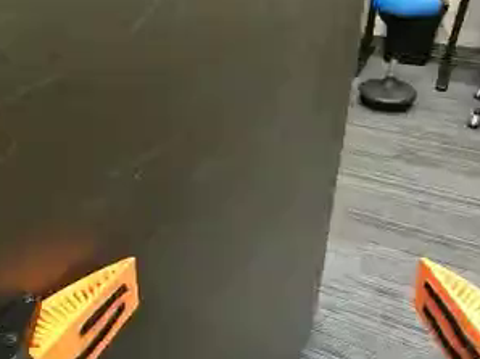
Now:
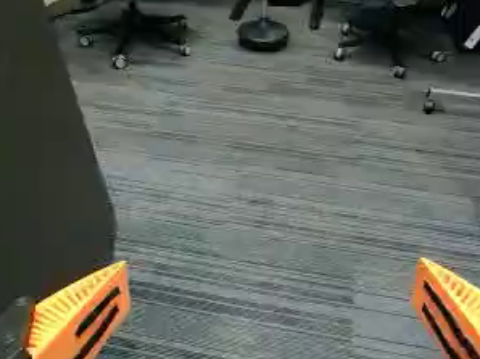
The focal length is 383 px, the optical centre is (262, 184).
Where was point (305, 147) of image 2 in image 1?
[440, 230]
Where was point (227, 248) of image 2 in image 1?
[352, 348]
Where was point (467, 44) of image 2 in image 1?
out of view
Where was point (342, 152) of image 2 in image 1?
out of view
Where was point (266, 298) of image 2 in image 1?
out of view
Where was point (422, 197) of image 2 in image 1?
out of view
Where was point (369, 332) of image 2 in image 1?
out of view
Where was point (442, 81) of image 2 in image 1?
out of view
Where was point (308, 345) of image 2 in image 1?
out of view
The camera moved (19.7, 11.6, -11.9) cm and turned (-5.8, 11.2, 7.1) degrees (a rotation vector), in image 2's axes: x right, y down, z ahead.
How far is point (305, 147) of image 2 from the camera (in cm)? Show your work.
In image 1: (440, 230)
Lens distortion: small
Without the rotation = (440, 230) rotated by (5.8, -11.2, -7.1) degrees = (357, 173)
Disparity in x = 357 - 305 = 52 px
Pixels from centre = 357 - 262 = 95 px
Depth = (focal length × move right - pixels from centre × move ahead) / disparity = (383 × 19.7 - 95 × (-11.9)) / 52 = (7545.1 - (-1130.5)) / 52 = 8675.6 / 52 = 166.8 cm
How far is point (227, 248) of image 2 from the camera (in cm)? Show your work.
In image 1: (352, 348)
Lens distortion: small
Without the rotation = (352, 348) rotated by (5.8, -11.2, -7.1) degrees = (290, 293)
Disparity in x = 290 - 227 = 63 px
Pixels from centre = 290 - 262 = 28 px
Depth = (focal length × move right - pixels from centre × move ahead) / disparity = (383 × 19.7 - 28 × (-11.9)) / 63 = (7545.1 - (-333.2)) / 63 = 7878.3 / 63 = 125.1 cm
